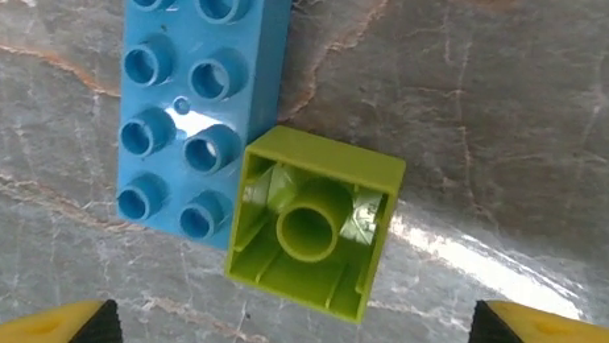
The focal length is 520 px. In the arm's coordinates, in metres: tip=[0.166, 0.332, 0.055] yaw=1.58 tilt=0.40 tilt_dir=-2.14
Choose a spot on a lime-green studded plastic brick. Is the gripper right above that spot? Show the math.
Lime-green studded plastic brick: at (318, 197)
Spot straight below the gripper: (328, 266)
Gap right in the picture ~ -0.002 m
Gap up in the picture ~ 0.017 m
Picture right, in the arm's axes = (cos(yaw), sin(yaw)) = (cos(1.58), sin(1.58)) = (-0.009, 1.000)
Picture up, in the arm's axes = (-sin(yaw), cos(yaw)) = (-1.000, -0.009)
Move = gap right * picture right + gap up * picture up = -0.002 * (-0.009, 1.000) + 0.017 * (-1.000, -0.009) = (-0.017, -0.002) m
Goal = tip + move = (0.166, 0.332) + (-0.017, -0.002) = (0.149, 0.330) m
Distance to move = sqrt((-0.017)**2 + (-0.002)**2) = 0.017 m
Lined up (within 0.02 m)? 0.017 < 0.02, so yes
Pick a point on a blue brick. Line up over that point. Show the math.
Blue brick: at (206, 19)
Spot straight below the gripper: (328, 266)
Gap right in the picture ~ -0.023 m
Gap up in the picture ~ 0.054 m
Picture right, in the arm's axes = (cos(yaw), sin(yaw)) = (cos(1.58), sin(1.58)) = (-0.009, 1.000)
Picture up, in the arm's axes = (-sin(yaw), cos(yaw)) = (-1.000, -0.009)
Move = gap right * picture right + gap up * picture up = -0.023 * (-0.009, 1.000) + 0.054 * (-1.000, -0.009) = (-0.054, -0.023) m
Goal = tip + move = (0.166, 0.332) + (-0.054, -0.023) = (0.112, 0.309) m
Distance to move = sqrt((-0.054)**2 + (-0.023)**2) = 0.059 m
Lined up before moving (within 0.02 m)? 0.059 >= 0.02, so no
